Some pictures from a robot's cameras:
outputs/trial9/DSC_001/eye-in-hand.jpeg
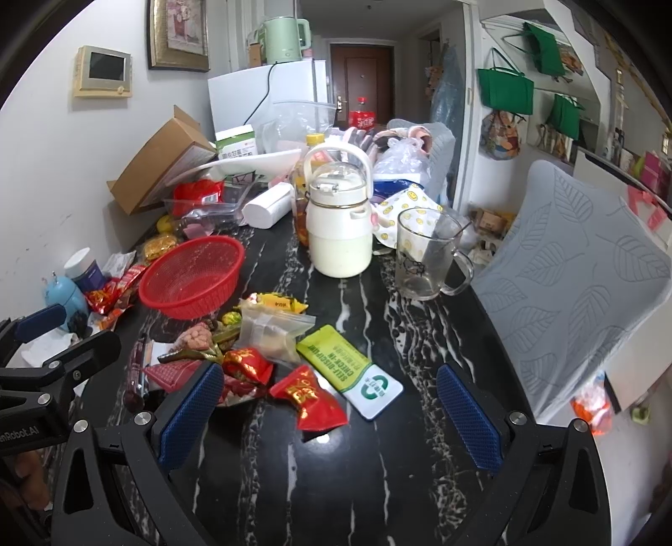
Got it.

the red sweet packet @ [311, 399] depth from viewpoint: 0.228 m.
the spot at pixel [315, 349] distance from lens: 0.293 m.
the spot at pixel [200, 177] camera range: 0.585 m.
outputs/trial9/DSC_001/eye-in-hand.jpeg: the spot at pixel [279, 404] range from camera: 0.249 m.
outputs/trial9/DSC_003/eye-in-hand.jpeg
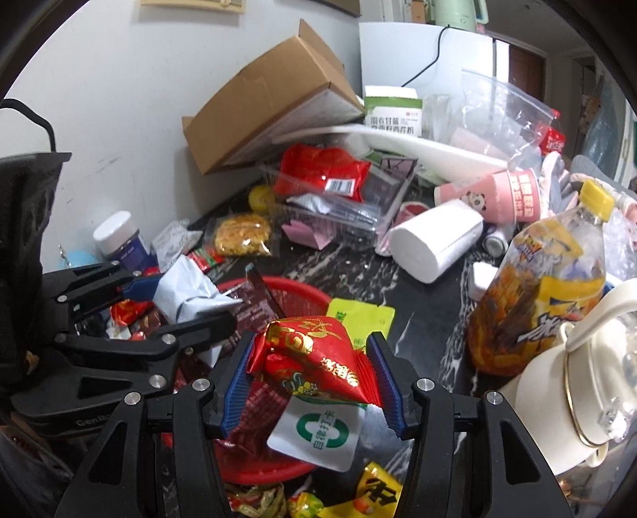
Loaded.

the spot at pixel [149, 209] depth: 0.354 m.
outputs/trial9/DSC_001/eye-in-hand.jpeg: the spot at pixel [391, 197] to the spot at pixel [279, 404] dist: 0.438 m.
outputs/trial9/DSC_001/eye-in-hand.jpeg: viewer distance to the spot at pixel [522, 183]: 1.597 m.
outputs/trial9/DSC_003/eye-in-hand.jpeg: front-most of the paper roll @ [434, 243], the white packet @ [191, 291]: The white packet.
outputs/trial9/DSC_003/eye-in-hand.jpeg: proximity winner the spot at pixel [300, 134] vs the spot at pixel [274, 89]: The spot at pixel [274, 89].
